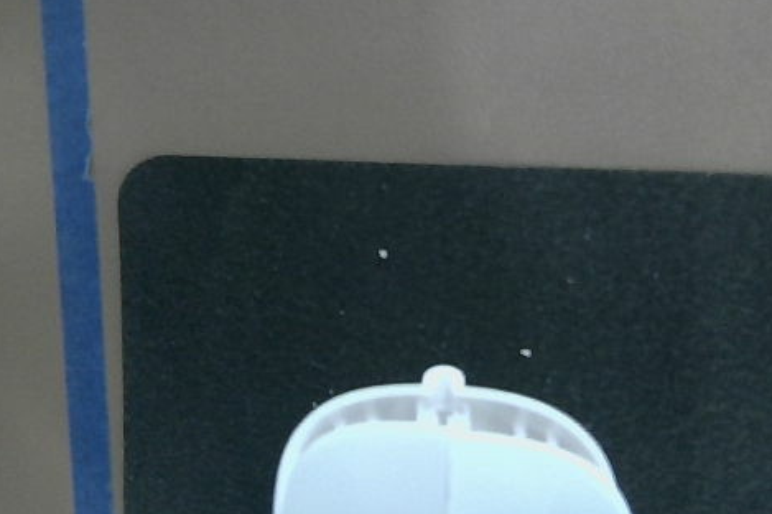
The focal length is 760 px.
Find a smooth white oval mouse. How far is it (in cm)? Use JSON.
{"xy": [441, 499], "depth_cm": 13.1}
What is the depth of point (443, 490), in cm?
13.1
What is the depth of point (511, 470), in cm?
13.2
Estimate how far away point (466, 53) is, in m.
0.152
